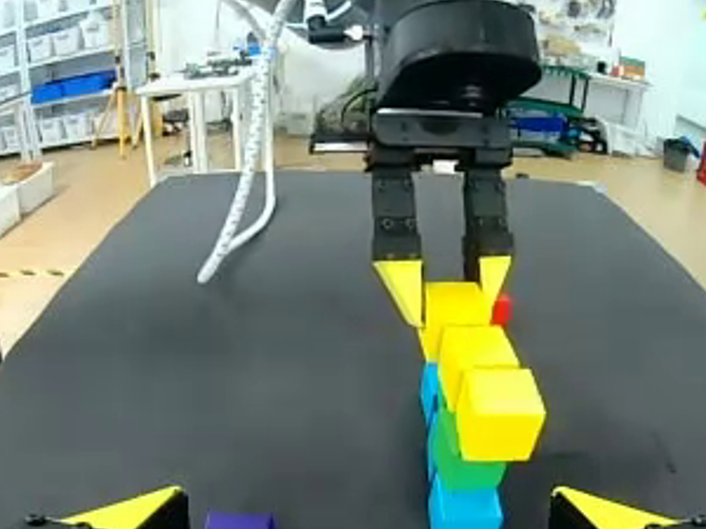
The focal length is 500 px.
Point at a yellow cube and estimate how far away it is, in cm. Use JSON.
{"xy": [500, 414], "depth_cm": 19.2}
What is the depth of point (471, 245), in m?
0.271
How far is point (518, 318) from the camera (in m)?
0.410
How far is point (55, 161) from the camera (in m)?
3.488
